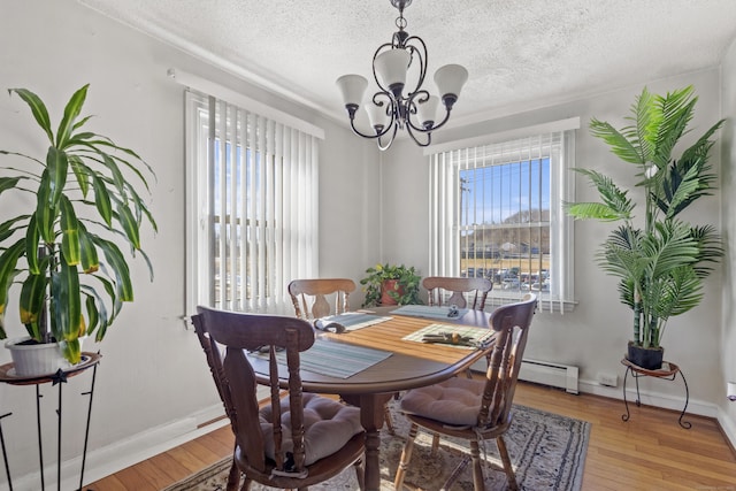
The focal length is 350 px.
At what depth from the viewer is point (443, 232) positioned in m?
3.45

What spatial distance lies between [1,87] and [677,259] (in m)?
3.69

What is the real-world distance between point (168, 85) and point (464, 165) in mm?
2511

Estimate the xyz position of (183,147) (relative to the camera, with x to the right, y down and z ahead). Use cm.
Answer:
(-117, -62, 219)

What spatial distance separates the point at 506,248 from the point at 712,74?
1.83m

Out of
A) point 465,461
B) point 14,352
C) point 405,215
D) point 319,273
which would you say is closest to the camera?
point 14,352

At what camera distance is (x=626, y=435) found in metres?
2.15

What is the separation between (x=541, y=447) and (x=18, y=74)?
10.8 ft

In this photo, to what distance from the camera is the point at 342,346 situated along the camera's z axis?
1465mm

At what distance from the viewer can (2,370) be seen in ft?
4.27

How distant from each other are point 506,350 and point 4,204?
7.43 ft

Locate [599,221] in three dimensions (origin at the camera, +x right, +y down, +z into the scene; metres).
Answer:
(1.84, -0.19, 2.75)

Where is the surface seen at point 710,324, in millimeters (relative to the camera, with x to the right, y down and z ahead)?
(2368, 549, 2393)

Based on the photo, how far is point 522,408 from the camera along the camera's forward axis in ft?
8.19

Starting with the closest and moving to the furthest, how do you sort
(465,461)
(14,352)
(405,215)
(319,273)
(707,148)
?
(14,352) < (465,461) < (707,148) < (319,273) < (405,215)

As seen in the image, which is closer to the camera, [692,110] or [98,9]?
[98,9]

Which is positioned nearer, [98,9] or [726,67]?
[98,9]

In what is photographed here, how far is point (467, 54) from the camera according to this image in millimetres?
2256

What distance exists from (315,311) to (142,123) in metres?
1.52

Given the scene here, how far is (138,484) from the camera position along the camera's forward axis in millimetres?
1701

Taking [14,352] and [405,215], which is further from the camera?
[405,215]

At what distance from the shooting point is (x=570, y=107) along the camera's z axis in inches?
114

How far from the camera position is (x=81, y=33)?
5.89 ft
